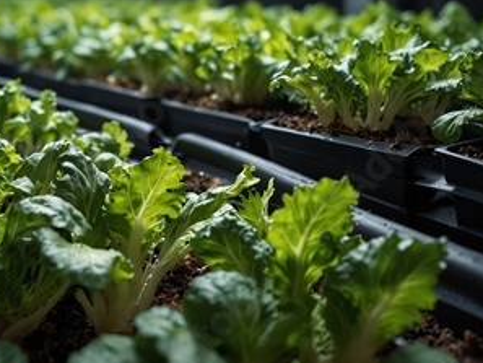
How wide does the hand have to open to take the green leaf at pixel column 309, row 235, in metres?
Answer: 0.055 metres
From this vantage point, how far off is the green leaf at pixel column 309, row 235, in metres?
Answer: 0.739 metres
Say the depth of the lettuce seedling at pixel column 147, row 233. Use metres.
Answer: 0.827 metres
